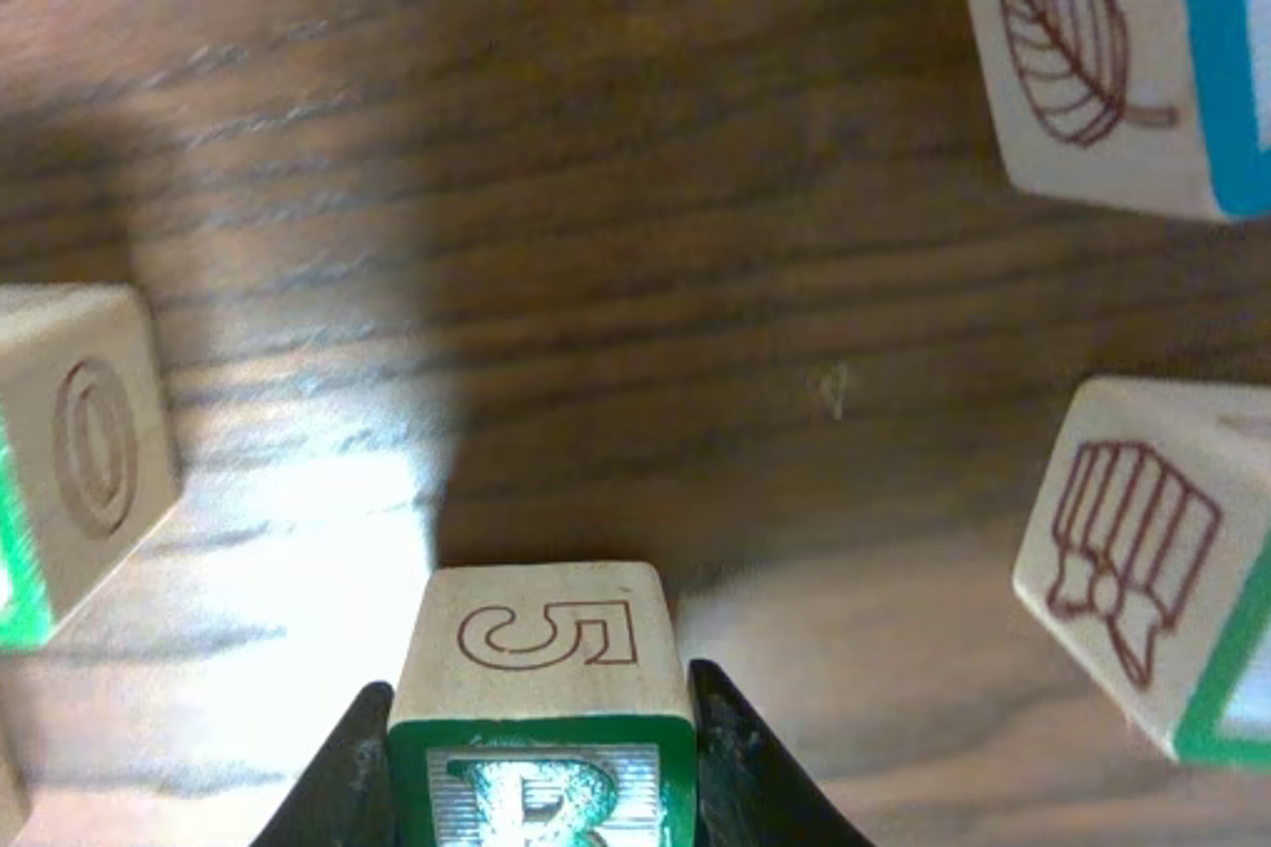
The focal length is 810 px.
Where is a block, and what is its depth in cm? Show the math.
Location: (540, 720)
Endpoints: (390, 730), (692, 730)
Span in pixels = 692 − 390 = 302 px
True span ≈ 2.9 cm
Depth = focal length × true span ÷ span in pixels = 810 × 2.9 ÷ 302 = 7.8 cm
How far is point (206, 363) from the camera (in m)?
0.100
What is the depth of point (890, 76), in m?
0.084
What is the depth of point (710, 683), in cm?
8.5
